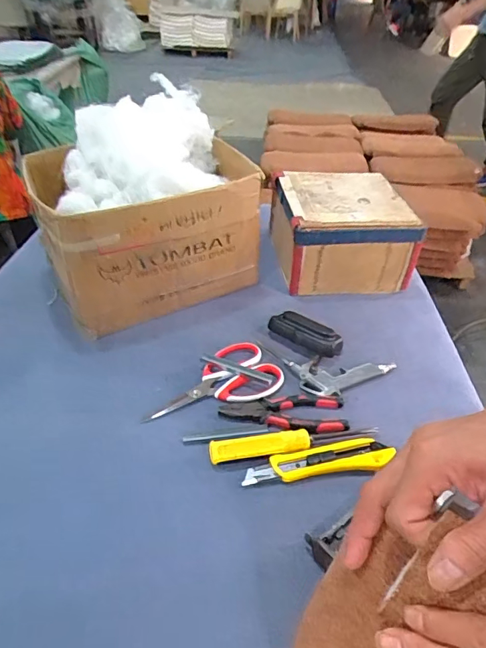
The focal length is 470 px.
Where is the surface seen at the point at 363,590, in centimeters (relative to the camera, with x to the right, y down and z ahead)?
(7.9, 17.5, 31.1)

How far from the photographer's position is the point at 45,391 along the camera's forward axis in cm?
60.2

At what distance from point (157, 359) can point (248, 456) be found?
8.28 inches

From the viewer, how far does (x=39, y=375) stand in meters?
0.621

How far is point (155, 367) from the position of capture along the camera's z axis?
649mm

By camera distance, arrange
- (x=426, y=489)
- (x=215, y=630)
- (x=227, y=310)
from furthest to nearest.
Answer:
(x=227, y=310) > (x=215, y=630) > (x=426, y=489)

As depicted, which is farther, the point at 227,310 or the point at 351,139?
the point at 351,139

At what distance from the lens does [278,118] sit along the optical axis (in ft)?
8.870

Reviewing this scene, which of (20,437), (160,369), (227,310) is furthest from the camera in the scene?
(227,310)

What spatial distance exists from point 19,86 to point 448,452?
2361mm

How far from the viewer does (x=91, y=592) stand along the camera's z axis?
0.424 metres

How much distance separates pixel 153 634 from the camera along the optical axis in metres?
0.402

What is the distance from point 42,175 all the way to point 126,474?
0.527 meters

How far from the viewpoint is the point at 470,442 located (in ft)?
0.870

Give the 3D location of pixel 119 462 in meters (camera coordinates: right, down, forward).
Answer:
(-0.138, 0.155, 0.527)

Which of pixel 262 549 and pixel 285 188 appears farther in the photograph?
pixel 285 188

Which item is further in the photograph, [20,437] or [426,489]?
[20,437]

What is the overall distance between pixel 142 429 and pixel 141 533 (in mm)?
126

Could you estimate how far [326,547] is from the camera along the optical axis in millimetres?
437

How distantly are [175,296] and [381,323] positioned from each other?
32.6 cm

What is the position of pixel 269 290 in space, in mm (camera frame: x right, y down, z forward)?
(45, -57, 808)

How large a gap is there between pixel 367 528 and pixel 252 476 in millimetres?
227

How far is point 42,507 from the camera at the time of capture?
1.591ft
